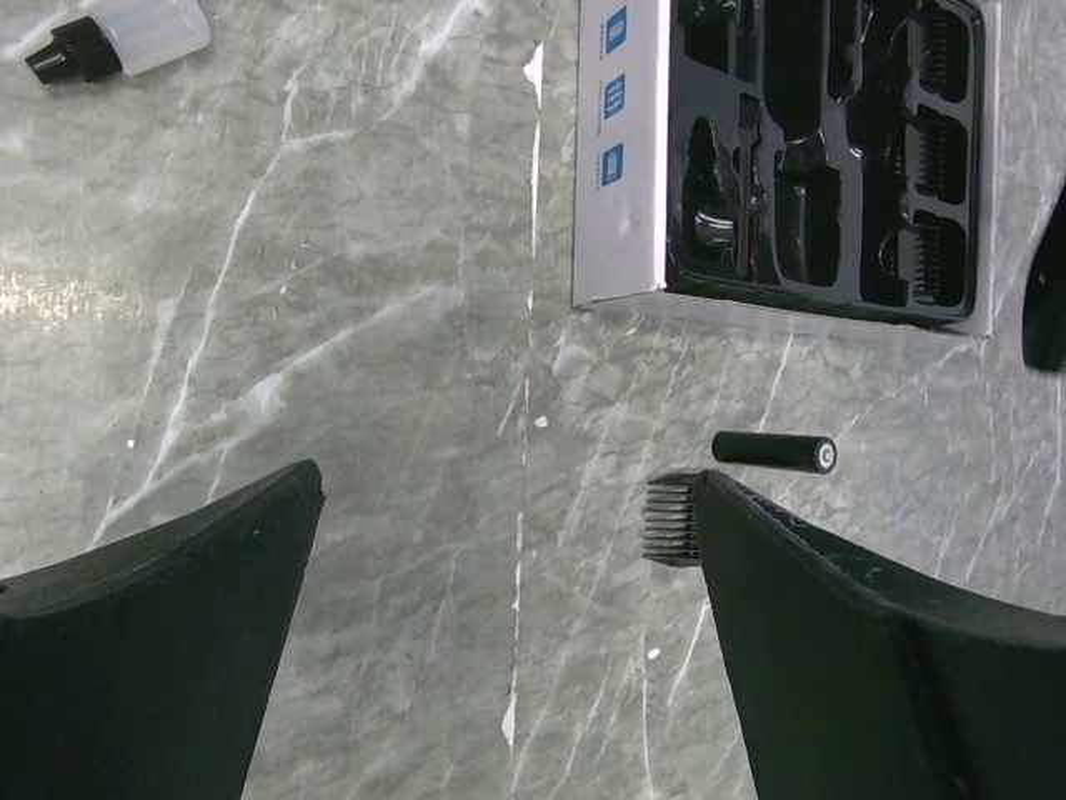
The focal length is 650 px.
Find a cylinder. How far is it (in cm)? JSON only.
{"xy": [775, 452], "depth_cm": 32.7}
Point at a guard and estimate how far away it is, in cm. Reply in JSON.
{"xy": [675, 515], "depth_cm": 34.5}
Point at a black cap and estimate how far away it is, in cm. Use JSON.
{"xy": [85, 50], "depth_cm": 20.1}
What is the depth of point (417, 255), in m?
0.272
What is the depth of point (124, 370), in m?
0.220
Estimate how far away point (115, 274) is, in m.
0.218
